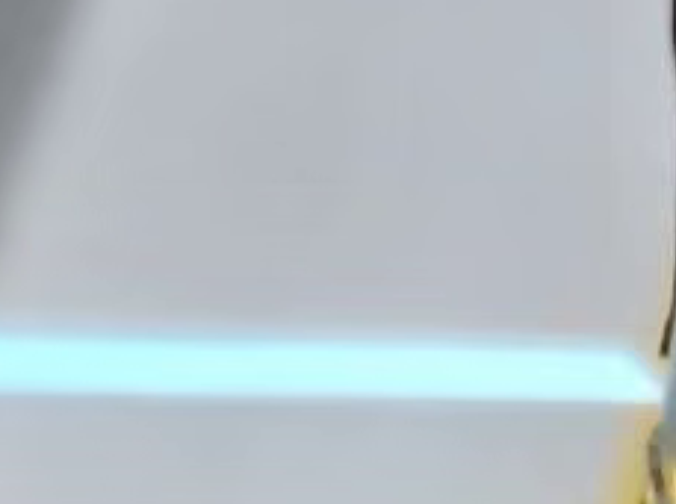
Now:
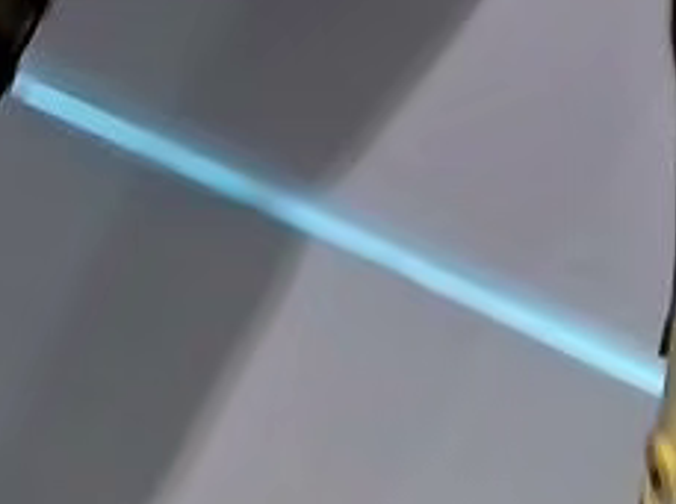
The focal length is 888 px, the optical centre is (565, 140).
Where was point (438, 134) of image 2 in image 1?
[12, 156]
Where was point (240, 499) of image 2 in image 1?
out of view
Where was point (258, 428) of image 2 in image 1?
out of view
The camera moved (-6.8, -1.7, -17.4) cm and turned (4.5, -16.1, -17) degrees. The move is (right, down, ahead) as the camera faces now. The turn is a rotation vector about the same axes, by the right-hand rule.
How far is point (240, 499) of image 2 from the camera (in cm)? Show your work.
In image 1: out of view, so can't triangulate
Depth ≈ 93.6 cm
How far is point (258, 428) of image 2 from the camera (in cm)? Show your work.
In image 1: out of view, so can't triangulate
Depth ≈ 91.8 cm
